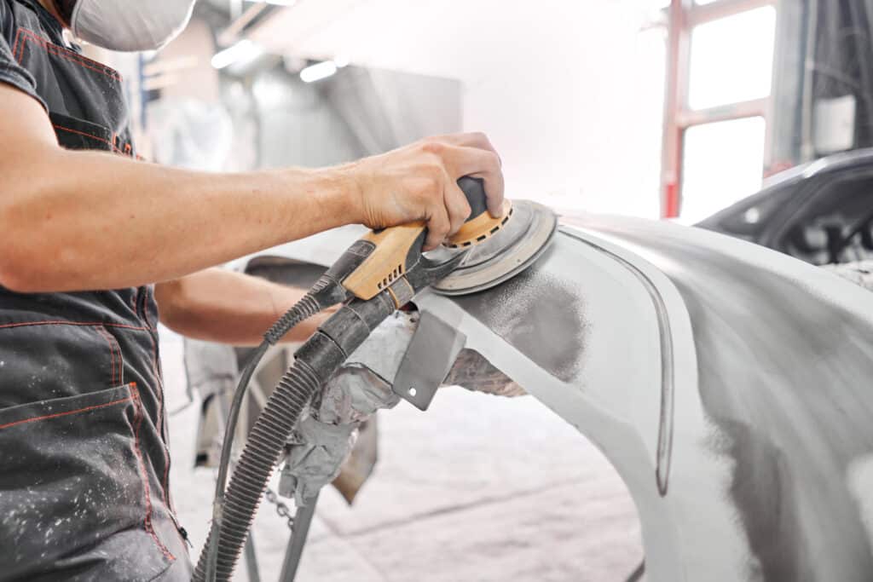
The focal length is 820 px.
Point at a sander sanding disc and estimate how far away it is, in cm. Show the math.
Position in the image: (503, 251)
Edge pixels: (442, 294), (553, 212)
Apparent span = √((553 − 442)² + (294 − 212)²) = 138 px
True span ≈ 14.5 cm
Depth = focal length × true span ÷ apparent span = 820 × 14.5 ÷ 138 = 86.2 cm
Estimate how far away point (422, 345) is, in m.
0.83
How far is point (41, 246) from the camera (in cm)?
68.5
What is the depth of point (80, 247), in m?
0.69
